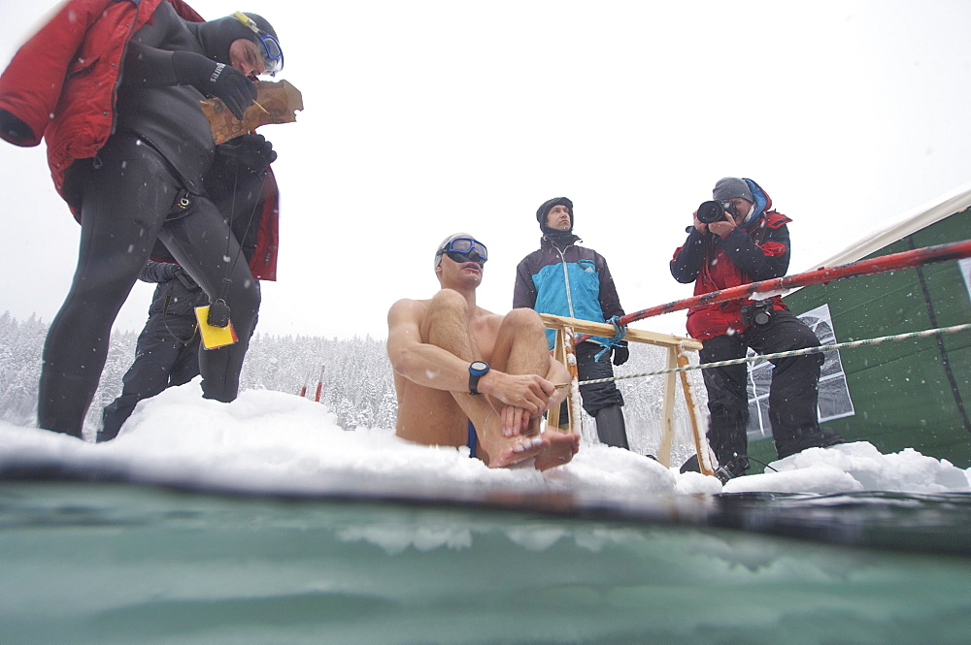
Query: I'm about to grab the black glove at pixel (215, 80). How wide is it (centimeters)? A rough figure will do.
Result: ~11 cm.
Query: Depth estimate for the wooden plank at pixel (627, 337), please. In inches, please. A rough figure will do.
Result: ~110 in.
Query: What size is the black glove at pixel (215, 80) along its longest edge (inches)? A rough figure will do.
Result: ~11 in.
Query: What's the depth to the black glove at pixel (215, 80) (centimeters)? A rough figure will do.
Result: ~166 cm.
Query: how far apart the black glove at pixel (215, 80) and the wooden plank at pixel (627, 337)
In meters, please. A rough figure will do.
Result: ~2.07 m.
